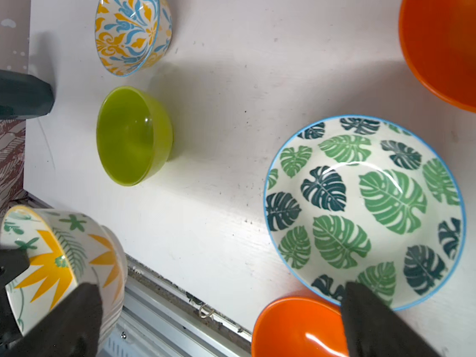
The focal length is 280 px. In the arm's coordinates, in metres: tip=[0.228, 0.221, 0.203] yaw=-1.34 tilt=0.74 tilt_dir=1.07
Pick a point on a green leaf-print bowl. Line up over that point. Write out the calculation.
Green leaf-print bowl: at (364, 211)
Where the gripper would land: (337, 204)
Gap right in the image ≈ 0.020 m
Gap up in the image ≈ -0.003 m
Image right, in the arm's axes = (cos(yaw), sin(yaw)) = (cos(-1.34), sin(-1.34)) = (0.229, -0.973)
Image up, in the arm's axes = (-sin(yaw), cos(yaw)) = (0.973, 0.229)
Move = gap right × image right + gap up × image up = 0.020 × (0.229, -0.973) + (-0.003) × (0.973, 0.229) = (0.002, -0.020) m
Goal = tip + move = (0.228, 0.221) + (0.002, -0.020) = (0.230, 0.201) m
Distance to move = √(0.002² + (-0.020)²) = 0.02010 m
Lined up to begin with (within 0.02 m)? 0.02010 ≥ 0.02, so no
